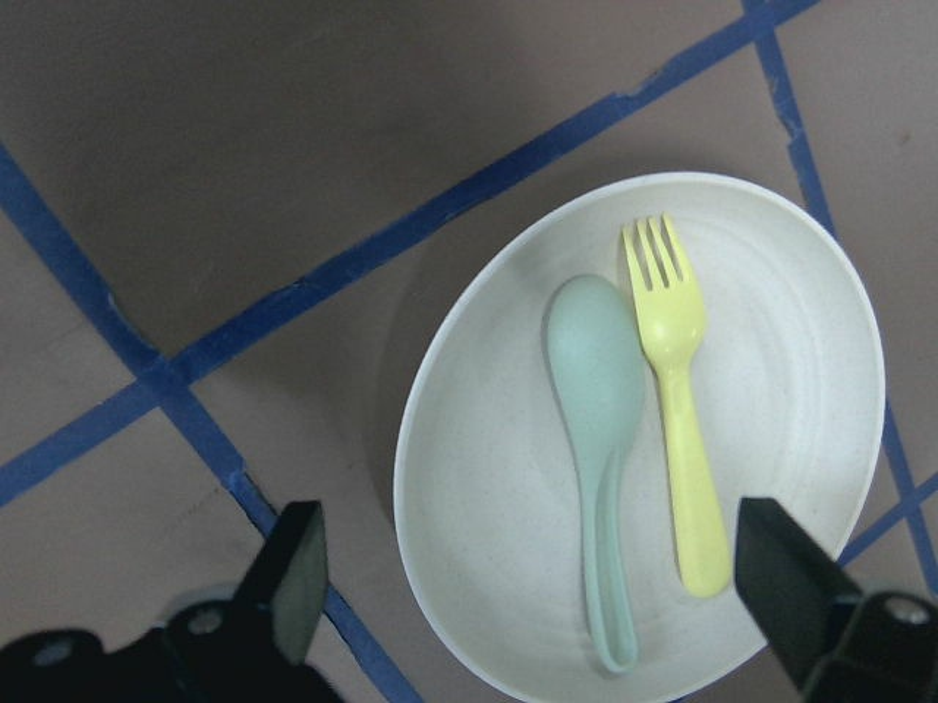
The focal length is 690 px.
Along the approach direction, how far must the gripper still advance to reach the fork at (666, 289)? 91mm
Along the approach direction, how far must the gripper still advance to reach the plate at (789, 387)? 128mm
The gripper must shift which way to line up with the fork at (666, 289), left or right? right
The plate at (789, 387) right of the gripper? yep
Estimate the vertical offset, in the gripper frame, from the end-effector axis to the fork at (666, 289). up by 42mm
